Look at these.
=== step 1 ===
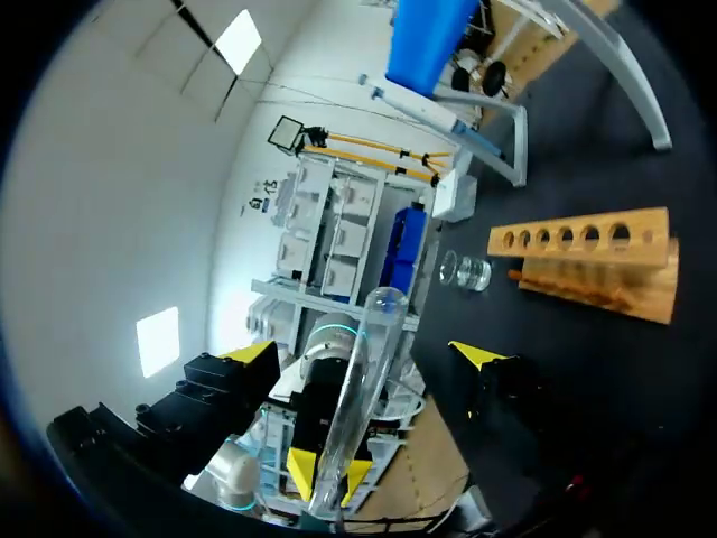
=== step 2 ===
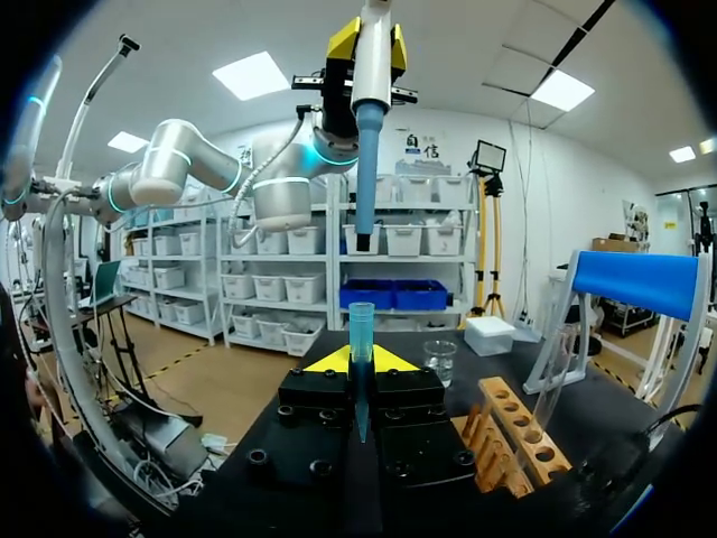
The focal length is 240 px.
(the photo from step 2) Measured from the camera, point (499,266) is 1.85 m away.
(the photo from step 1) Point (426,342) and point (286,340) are 1.61 m apart.
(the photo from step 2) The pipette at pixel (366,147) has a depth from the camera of 0.12 m.
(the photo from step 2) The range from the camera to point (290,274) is 2.39 m.
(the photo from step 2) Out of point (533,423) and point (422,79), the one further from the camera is point (422,79).
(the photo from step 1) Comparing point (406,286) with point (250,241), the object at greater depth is point (250,241).
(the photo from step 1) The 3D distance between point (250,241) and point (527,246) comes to 2.56 m.
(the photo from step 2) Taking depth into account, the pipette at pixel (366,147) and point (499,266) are 2.11 m apart.
